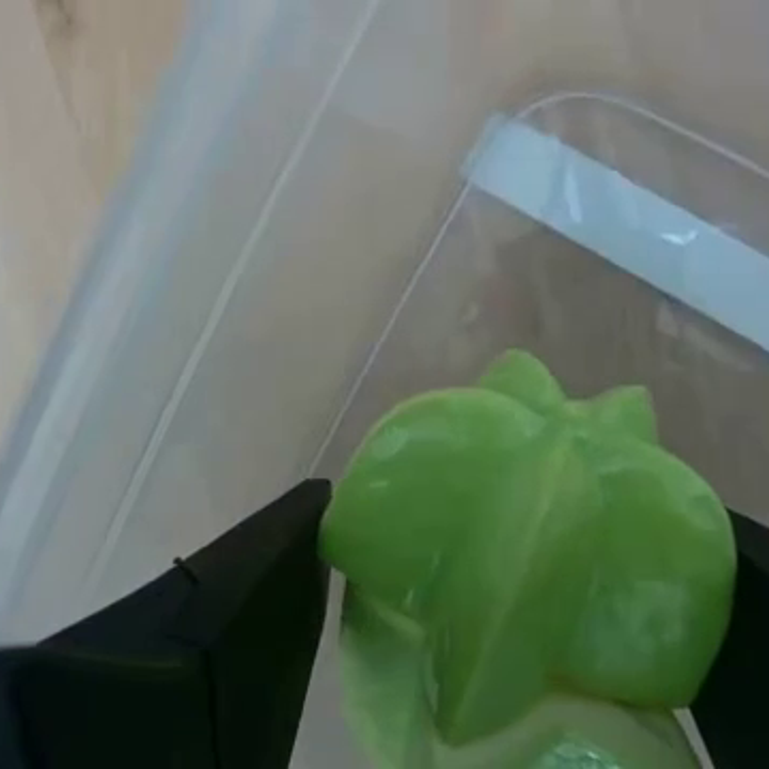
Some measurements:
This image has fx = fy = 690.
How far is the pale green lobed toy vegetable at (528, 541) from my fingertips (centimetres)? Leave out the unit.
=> 3.3
